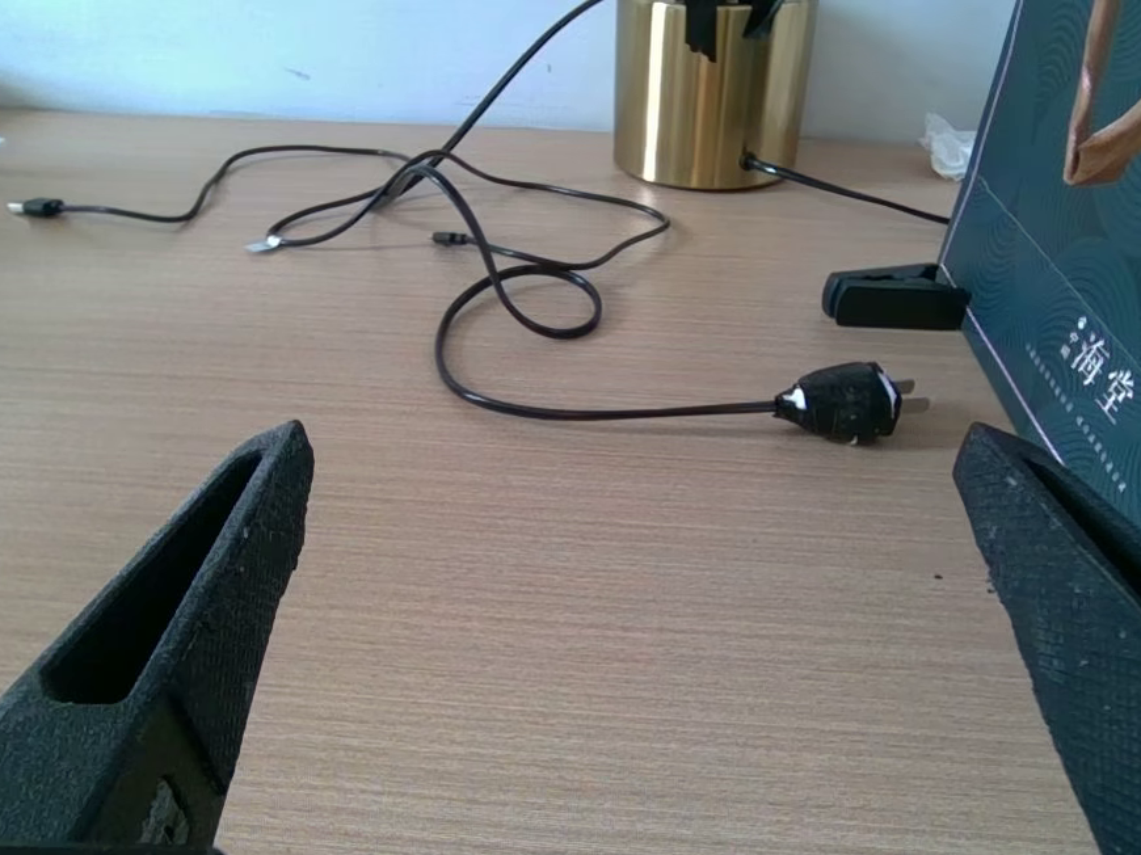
width of the chunky black plug located at (847, 401) in scene ... 1.1 inches
depth at the chunky black plug located at (847, 401) ... 11.7 inches
